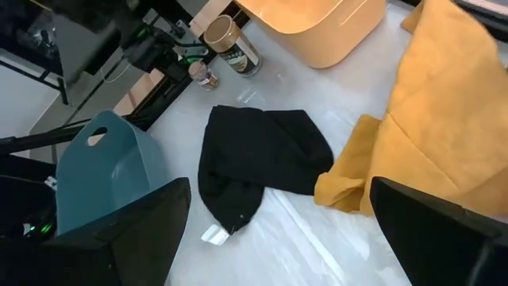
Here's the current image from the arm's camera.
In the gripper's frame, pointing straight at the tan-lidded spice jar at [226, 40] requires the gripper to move up.
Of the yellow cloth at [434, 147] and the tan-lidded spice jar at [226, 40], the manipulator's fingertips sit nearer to the yellow cloth.
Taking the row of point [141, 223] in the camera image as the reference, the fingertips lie above it.
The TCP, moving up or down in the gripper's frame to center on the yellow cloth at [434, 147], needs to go 4.7 cm down.
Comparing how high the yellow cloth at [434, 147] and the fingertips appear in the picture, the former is higher.
